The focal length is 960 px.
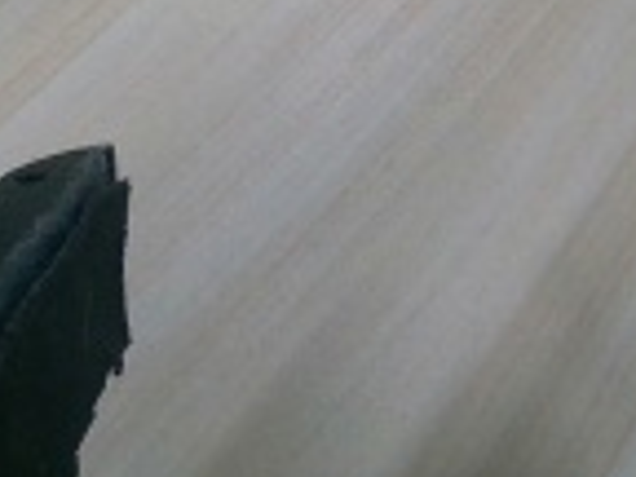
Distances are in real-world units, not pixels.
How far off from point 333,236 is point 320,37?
0.037 meters

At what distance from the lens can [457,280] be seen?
5.66 inches

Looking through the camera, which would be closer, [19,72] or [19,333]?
[19,333]

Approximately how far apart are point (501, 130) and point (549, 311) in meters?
0.031

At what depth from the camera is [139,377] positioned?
13.8 centimetres

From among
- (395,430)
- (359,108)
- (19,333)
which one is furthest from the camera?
(359,108)

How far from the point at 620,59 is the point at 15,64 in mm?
102

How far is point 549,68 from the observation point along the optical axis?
0.159 metres

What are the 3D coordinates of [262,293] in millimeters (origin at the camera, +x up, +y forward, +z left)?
(-8, 143, 8)

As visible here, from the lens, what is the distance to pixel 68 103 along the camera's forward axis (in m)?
0.156

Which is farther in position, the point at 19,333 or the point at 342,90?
the point at 342,90

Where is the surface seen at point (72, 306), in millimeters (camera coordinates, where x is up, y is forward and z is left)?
(-6, 83, 21)

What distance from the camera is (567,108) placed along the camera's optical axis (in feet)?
0.512

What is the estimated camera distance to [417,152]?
6.01 inches

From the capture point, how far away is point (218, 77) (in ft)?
0.519

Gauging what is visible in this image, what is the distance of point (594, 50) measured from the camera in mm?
161

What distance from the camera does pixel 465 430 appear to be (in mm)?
135

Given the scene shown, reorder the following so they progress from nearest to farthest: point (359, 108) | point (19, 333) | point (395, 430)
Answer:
point (19, 333) → point (395, 430) → point (359, 108)

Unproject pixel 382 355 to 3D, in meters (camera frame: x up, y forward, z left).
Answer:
(-0.016, 0.139, -0.009)

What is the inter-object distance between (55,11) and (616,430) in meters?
0.112

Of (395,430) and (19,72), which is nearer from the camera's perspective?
(395,430)

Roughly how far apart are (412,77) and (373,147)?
1.5 centimetres

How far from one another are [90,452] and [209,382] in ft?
0.060
